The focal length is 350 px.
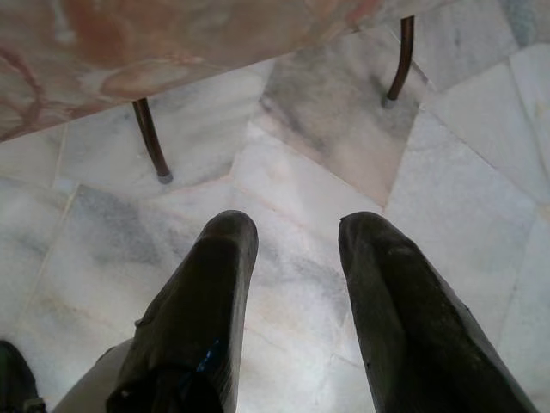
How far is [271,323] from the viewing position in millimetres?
667

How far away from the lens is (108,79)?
0.36 metres

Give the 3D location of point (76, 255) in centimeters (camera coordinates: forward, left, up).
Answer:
(63.0, 35.8, -9.9)

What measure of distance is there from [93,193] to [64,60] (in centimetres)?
38.2

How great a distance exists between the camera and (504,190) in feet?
2.50

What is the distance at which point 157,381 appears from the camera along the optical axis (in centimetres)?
7.1

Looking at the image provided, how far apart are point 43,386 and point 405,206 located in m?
0.76

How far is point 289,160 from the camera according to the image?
698mm

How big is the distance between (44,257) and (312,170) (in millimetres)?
522

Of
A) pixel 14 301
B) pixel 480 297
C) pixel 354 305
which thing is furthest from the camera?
pixel 480 297

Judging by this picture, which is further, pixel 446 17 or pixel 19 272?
pixel 446 17

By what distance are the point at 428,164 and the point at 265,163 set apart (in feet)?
1.15

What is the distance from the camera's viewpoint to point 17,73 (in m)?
0.30

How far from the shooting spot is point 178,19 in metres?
0.31

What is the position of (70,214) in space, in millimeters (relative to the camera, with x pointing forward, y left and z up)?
(635, 371, -26)

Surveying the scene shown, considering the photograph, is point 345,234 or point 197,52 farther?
point 197,52

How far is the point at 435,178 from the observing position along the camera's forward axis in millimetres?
741

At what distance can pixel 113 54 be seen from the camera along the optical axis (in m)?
0.32

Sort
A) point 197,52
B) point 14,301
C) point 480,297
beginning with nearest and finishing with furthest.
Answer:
point 197,52 → point 14,301 → point 480,297

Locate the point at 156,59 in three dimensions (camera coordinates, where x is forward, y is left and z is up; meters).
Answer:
(0.358, 0.120, 0.145)

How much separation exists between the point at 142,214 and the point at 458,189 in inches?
25.72

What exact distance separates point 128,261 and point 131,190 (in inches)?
5.21

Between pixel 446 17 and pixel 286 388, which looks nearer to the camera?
pixel 286 388
